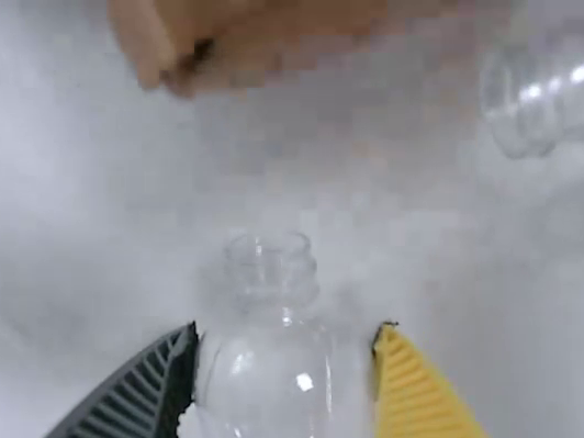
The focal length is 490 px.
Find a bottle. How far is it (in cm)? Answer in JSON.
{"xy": [540, 81], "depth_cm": 10.5}
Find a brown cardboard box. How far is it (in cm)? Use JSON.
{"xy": [192, 46], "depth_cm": 10.1}
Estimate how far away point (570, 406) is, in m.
0.147
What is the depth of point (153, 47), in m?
0.100
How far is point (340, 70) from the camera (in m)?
0.105
